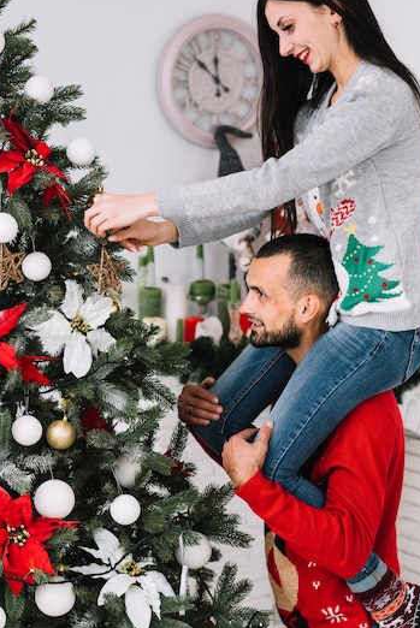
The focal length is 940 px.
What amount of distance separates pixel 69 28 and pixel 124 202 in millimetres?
1553

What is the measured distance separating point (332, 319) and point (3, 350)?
663 mm

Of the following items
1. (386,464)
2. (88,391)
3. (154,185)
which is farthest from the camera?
(154,185)

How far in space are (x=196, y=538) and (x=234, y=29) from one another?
6.71 ft

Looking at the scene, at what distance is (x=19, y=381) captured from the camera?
1508 millimetres

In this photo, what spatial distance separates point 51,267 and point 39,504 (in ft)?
1.28

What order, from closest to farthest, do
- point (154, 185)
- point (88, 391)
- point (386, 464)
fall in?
1. point (88, 391)
2. point (386, 464)
3. point (154, 185)

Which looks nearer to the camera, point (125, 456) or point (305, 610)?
point (125, 456)

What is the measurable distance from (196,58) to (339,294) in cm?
155

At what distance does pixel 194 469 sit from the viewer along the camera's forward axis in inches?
71.0

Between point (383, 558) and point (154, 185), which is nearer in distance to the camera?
point (383, 558)

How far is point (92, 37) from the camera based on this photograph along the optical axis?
117 inches

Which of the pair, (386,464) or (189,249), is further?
(189,249)

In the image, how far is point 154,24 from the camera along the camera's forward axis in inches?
121

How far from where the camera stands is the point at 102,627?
1679 mm

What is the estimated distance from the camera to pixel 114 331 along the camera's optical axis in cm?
161

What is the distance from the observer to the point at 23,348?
1.52 m

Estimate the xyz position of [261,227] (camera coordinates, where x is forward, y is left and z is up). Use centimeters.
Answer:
(324, -18, 30)

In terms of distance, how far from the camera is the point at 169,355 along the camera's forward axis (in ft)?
5.34

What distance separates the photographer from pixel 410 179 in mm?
1823

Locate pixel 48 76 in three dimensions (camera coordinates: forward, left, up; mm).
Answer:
(2907, 497, 732)

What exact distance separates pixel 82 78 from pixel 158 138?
0.32 meters

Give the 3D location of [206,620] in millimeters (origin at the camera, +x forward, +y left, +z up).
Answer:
(1691, 7, -557)
